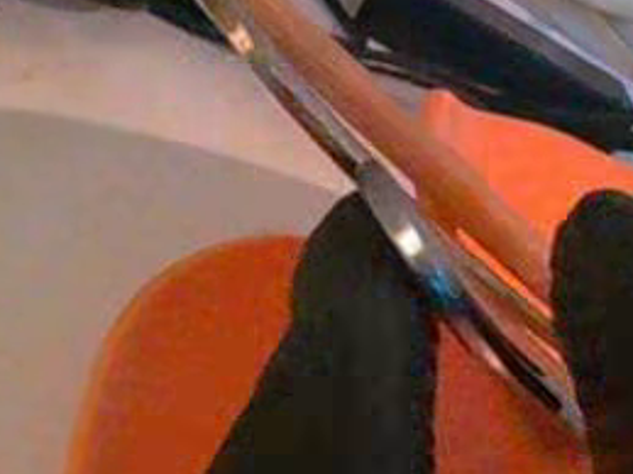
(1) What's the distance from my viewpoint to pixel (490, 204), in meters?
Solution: 0.122 meters
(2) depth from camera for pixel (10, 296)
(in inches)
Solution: 7.5 inches
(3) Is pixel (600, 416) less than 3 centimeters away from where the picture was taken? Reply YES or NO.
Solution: NO
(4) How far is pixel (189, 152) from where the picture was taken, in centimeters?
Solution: 27.0 centimeters
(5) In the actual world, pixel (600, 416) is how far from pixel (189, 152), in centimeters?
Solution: 20.6 centimeters
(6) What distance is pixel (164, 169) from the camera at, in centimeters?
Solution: 25.6 centimeters
